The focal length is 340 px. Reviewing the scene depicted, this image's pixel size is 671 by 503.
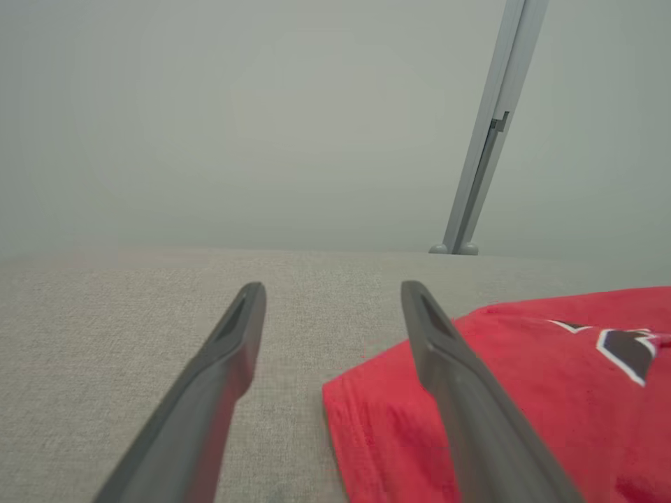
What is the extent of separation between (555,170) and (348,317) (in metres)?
0.61

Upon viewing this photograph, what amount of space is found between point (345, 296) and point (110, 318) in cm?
18.8

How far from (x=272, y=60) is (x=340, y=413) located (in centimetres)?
53.1

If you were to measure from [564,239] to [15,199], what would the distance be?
42.76 inches

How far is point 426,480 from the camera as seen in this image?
0.514 feet

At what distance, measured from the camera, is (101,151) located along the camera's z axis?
58.2 centimetres

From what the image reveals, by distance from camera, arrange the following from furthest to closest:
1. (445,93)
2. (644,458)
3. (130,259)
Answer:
(445,93) → (130,259) → (644,458)

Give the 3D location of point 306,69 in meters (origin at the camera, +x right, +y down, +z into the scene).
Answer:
(-0.045, -0.285, 0.550)

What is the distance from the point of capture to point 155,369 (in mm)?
219

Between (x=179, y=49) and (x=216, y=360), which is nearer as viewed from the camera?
(x=216, y=360)

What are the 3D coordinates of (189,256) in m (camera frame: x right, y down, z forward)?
(-0.153, 0.006, 0.365)

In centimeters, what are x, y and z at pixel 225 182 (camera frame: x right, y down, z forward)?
(-19.6, -12.2, 62.4)

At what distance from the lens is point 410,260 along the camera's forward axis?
0.39 metres

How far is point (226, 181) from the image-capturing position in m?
0.62

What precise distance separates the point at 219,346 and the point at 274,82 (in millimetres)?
561

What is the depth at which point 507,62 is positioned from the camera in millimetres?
571

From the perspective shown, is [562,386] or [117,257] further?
[117,257]

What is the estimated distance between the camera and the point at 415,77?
22.28 inches

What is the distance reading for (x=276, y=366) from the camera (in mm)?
227

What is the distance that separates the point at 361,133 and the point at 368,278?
1.141ft

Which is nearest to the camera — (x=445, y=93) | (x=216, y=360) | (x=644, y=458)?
(x=216, y=360)

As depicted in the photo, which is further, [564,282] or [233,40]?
[233,40]

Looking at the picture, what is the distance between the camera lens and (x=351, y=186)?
64.6 centimetres
